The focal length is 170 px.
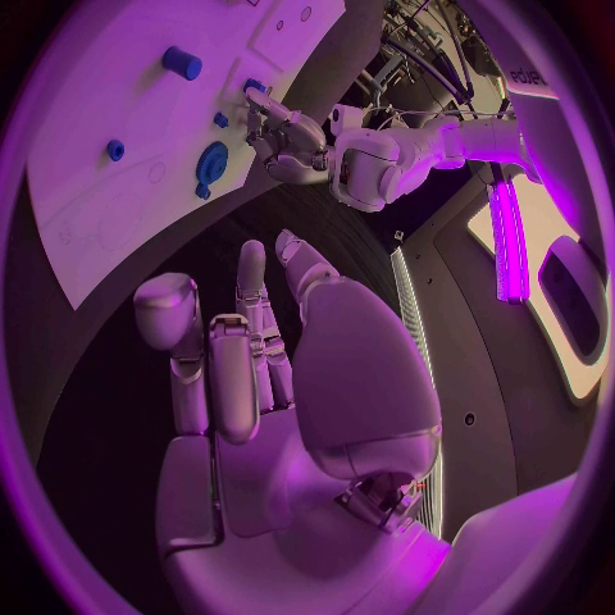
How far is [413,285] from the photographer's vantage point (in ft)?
6.69

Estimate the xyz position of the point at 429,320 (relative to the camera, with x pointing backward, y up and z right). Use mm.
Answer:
(-1539, -116, 1344)

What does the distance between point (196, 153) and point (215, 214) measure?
0.20 m

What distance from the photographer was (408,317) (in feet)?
5.98

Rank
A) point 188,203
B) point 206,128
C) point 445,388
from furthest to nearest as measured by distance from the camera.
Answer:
point 445,388 → point 188,203 → point 206,128

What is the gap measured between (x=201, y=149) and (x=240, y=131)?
81mm

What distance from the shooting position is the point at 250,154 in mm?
300

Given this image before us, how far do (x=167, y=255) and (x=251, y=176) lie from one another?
0.26 m

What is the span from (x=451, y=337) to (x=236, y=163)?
1.83 meters

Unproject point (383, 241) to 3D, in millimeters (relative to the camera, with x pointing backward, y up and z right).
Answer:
(-2737, 916, 1409)

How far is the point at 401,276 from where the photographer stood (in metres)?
2.29

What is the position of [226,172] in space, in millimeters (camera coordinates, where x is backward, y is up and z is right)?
(-270, 204, -144)

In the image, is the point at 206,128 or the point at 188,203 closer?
the point at 206,128

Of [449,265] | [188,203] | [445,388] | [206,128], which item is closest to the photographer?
[206,128]

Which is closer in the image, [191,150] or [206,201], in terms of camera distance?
[191,150]

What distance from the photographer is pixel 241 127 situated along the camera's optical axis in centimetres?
21.4

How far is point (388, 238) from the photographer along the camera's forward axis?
8.876 feet

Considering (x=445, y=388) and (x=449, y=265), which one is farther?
(x=449, y=265)

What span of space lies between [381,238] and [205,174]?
3037 millimetres

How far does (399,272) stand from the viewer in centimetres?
238.4

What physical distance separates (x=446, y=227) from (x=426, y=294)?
110.5 centimetres

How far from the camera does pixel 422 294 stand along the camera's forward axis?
5.972 ft

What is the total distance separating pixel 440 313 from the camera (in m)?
1.47
